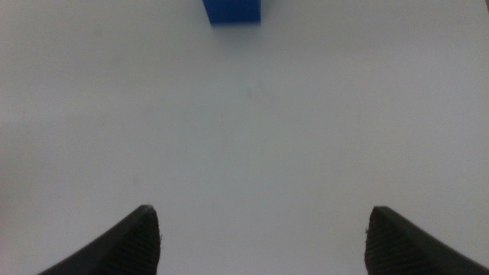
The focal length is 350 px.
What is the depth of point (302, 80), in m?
0.330
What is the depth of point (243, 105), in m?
0.331
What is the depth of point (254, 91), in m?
0.333
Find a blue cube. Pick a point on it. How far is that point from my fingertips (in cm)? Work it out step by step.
Where the fingertips would meet: pixel (263, 228), depth ≈ 11.9 cm
Blue cube: pixel (225, 14), depth ≈ 32.2 cm
Forward = object depth − fingertip depth = 32.2 − 11.9 = 20.3 cm
Right of the fingertips ≈ -2.5 cm
Down from the fingertips ≈ -14.6 cm
Straight-line distance = √(forward² + right² + down²) = √(20.3² + (-2.5)² + (-14.6)²) = 25.1 cm
